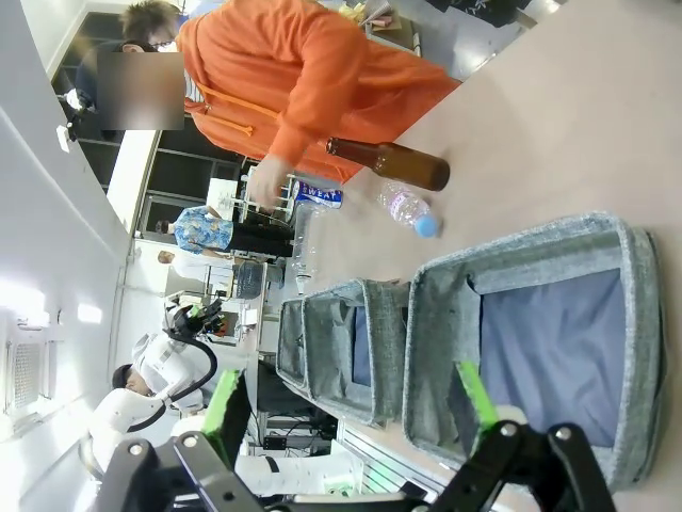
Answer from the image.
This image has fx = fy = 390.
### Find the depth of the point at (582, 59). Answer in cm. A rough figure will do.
Roughly 33 centimeters.

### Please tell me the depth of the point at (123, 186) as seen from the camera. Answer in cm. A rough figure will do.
Roughly 520 centimeters.

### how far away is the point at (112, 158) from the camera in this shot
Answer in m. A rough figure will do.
Roughly 4.97 meters.

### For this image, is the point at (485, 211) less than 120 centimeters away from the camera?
Yes.

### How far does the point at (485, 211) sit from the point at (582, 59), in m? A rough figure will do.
Roughly 0.24 meters.

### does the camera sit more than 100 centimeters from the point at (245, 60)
No.

